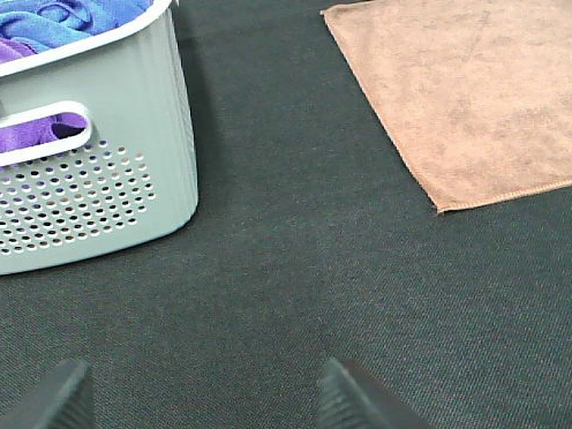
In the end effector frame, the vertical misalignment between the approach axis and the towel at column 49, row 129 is 0.4cm up.
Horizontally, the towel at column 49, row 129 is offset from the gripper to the left.
